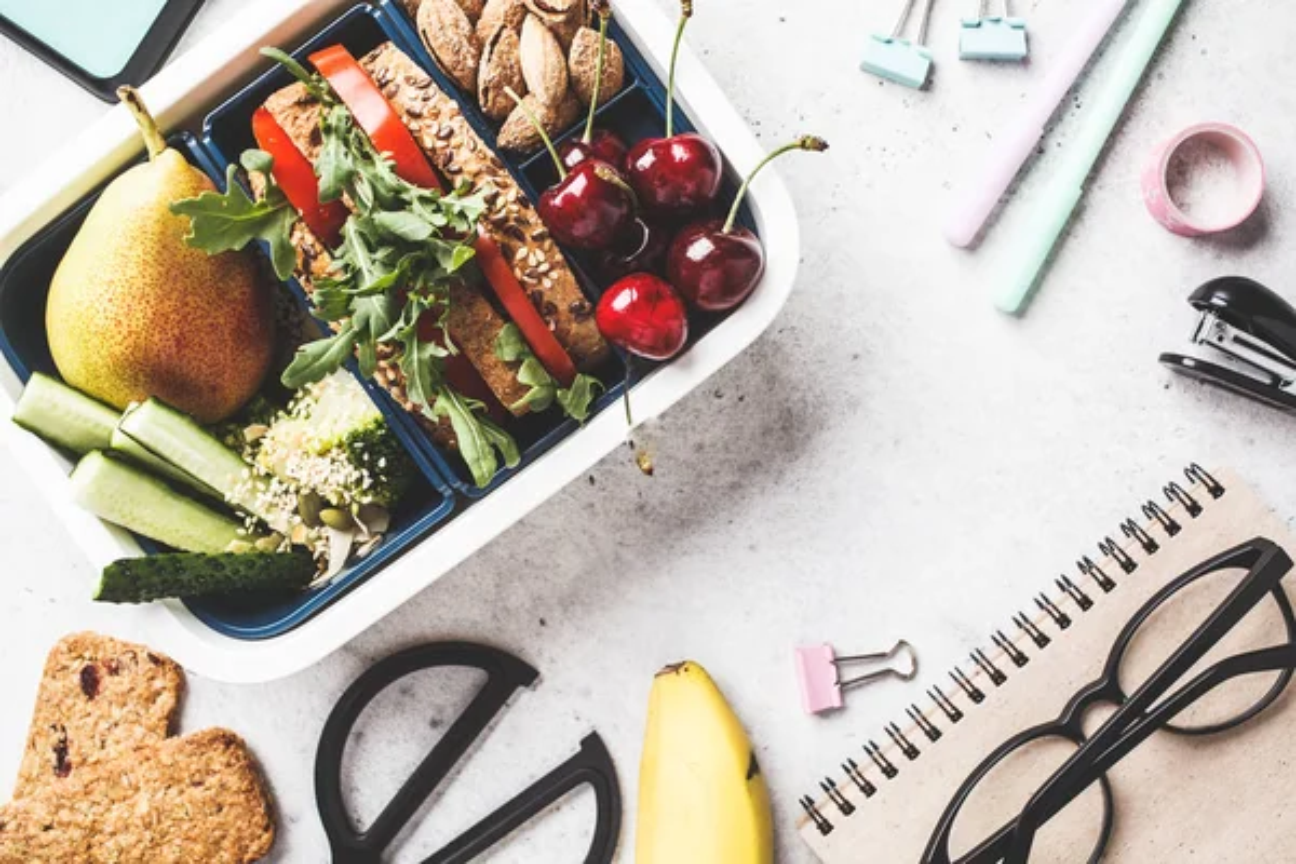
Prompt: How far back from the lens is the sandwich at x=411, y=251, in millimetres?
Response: 522 mm.

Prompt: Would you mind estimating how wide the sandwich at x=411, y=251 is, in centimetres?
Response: 8.0 cm.

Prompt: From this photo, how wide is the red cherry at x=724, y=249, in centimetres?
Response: 2.4 cm.

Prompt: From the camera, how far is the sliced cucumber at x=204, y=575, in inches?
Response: 21.5 in.

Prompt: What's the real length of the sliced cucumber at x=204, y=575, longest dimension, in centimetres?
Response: 5.9 cm.

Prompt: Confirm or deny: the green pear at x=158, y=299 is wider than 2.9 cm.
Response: Yes.

